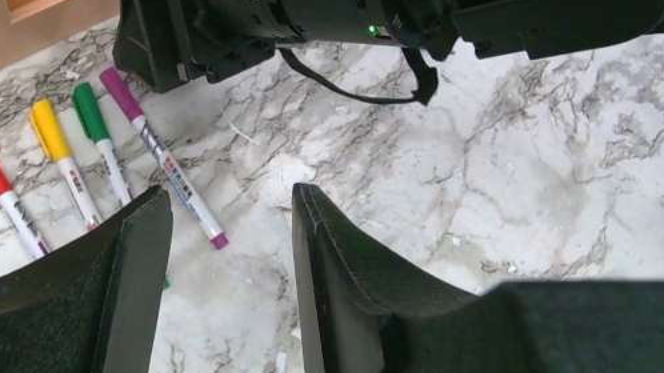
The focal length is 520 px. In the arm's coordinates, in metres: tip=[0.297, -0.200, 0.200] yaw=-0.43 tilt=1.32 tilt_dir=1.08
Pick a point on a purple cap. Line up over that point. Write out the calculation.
Purple cap: at (110, 77)
Spot straight below the gripper: (177, 290)
Error right in the picture ≈ -0.052 m
Error up in the picture ≈ 0.131 m
Picture right, in the arm's axes = (cos(yaw), sin(yaw)) = (cos(-0.43), sin(-0.43)) = (0.909, -0.417)
Picture up, in the arm's axes = (-sin(yaw), cos(yaw)) = (0.417, 0.909)
Move = error right × picture right + error up × picture up = -0.052 × (0.909, -0.417) + 0.131 × (0.417, 0.909) = (0.007, 0.141) m
Goal = tip + move = (0.297, -0.200) + (0.007, 0.141) = (0.304, -0.059) m
Distance to move = √(0.007² + 0.141²) = 0.141 m
Lined up already (within 0.02 m)? 0.141 ≥ 0.02, so no
